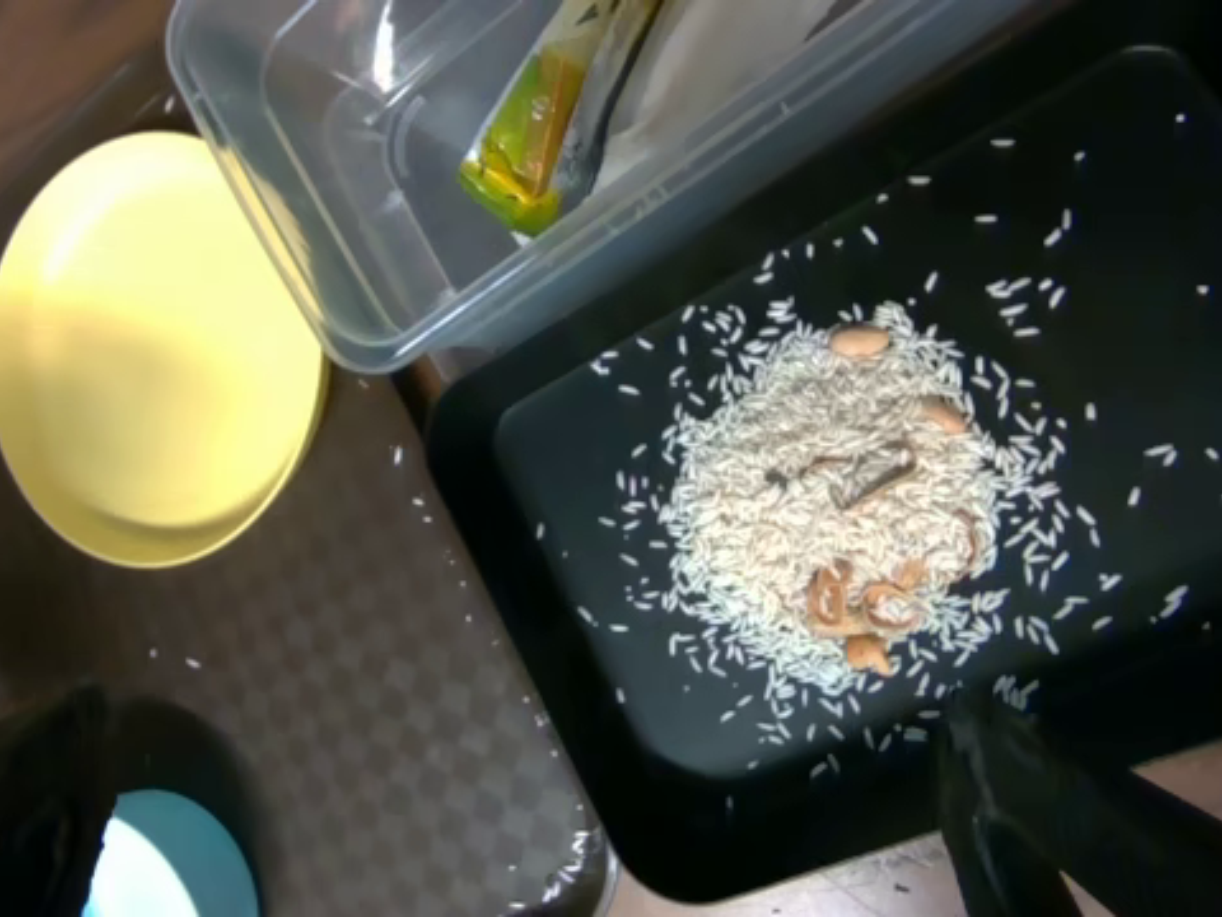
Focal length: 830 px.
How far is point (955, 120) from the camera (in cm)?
25.1
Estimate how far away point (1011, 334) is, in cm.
25.3
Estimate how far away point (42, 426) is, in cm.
38.9
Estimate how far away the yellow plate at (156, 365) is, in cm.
38.2
